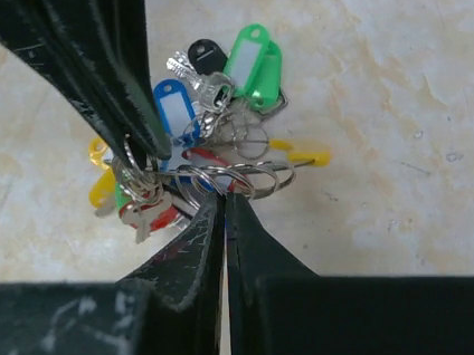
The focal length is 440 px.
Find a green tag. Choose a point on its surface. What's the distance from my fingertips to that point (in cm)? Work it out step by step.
Where the fingertips would meet: at (229, 201), depth ≈ 14.9 cm
Green tag: at (252, 44), depth ≈ 27.1 cm
Forward = object depth - fingertip depth = 27.1 - 14.9 = 12.2 cm
Right of the fingertips ≈ 1.1 cm
Down from the fingertips ≈ -8.1 cm
Distance = √(forward² + right² + down²) = √(12.2² + 1.1² + (-8.1)²) = 14.7 cm
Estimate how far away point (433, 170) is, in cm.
27.0
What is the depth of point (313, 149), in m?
0.275
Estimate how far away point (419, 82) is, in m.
0.284
